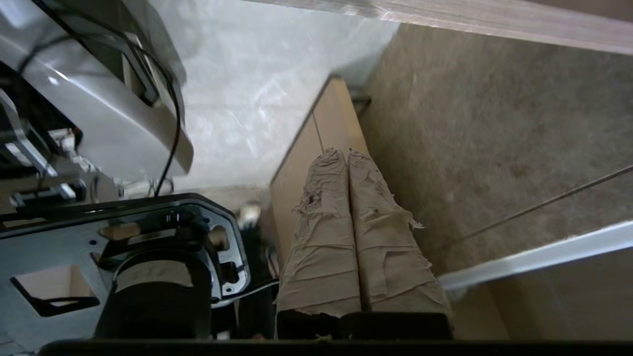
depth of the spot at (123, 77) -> I'd estimate 46.1cm.
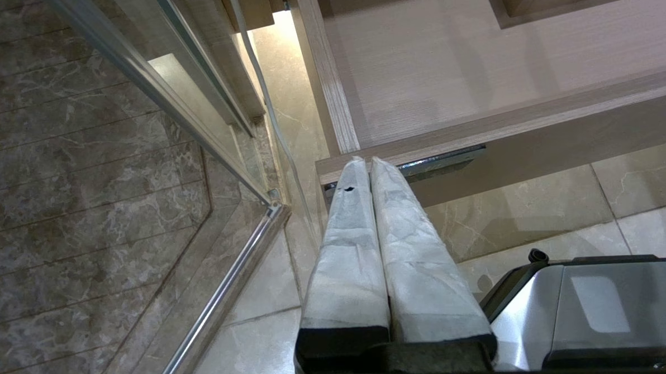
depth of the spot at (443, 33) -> I'd estimate 42.1cm.
